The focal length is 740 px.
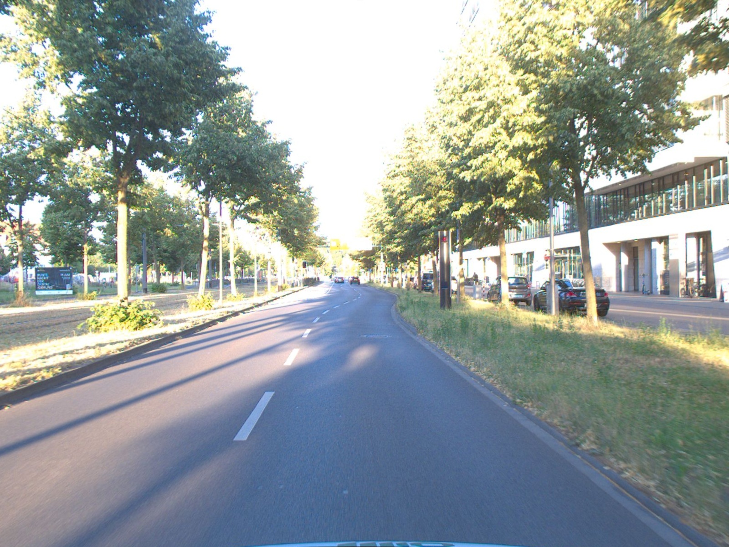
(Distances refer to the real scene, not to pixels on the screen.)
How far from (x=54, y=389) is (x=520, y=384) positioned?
6317 mm

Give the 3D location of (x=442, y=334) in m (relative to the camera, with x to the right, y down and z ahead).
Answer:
(1.79, 1.33, 16.90)

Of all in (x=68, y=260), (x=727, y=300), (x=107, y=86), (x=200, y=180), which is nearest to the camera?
(x=107, y=86)

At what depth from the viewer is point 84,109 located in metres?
17.4

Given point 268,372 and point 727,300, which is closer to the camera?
point 268,372

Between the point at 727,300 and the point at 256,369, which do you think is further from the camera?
the point at 727,300

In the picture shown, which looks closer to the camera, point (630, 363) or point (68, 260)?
point (630, 363)

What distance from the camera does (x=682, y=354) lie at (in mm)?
12891

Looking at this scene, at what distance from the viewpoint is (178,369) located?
12.5 meters

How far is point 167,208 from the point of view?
218 ft

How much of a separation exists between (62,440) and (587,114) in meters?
15.1

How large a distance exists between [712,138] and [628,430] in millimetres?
37936

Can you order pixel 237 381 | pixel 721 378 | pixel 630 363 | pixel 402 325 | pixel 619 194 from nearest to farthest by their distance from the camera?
pixel 721 378, pixel 237 381, pixel 630 363, pixel 402 325, pixel 619 194

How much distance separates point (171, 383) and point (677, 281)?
3647 centimetres

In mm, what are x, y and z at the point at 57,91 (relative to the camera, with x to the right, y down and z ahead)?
(-7750, -4367, 18439)

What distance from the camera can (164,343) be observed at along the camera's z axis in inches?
653

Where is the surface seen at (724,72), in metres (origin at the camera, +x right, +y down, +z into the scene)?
(4.99, -2.65, 10.23)

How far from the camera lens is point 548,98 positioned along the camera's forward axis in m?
17.1

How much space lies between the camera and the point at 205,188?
2884 cm

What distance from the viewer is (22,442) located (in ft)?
22.7

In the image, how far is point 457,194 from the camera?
2733 centimetres

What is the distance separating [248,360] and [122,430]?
255 inches

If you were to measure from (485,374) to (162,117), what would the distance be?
31.9ft
